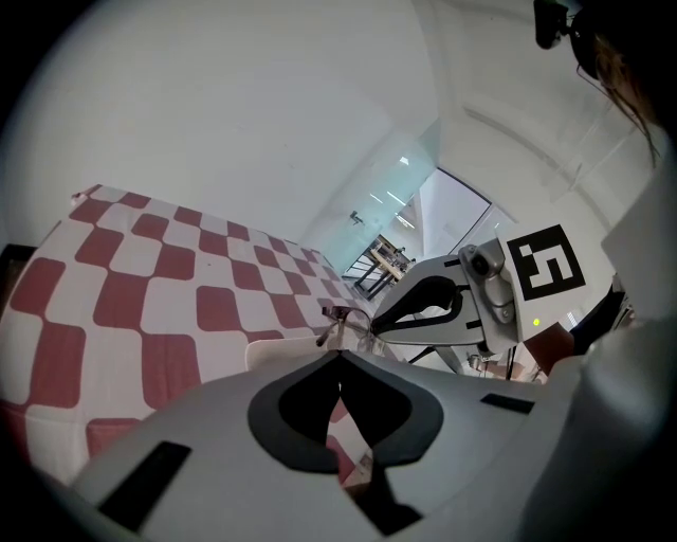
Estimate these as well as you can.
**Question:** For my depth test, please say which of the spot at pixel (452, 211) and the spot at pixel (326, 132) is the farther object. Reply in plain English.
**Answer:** Farther: the spot at pixel (452, 211)

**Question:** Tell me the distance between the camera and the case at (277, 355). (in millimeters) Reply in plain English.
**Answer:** 198 mm, roughly.

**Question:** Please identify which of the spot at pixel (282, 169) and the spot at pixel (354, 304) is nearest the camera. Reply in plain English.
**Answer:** The spot at pixel (354, 304) is the nearer one.

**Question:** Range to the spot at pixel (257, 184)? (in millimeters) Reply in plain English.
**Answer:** Approximately 845 mm.

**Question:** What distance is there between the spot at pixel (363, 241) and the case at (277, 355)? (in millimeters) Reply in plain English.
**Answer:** They're about 1973 mm apart.

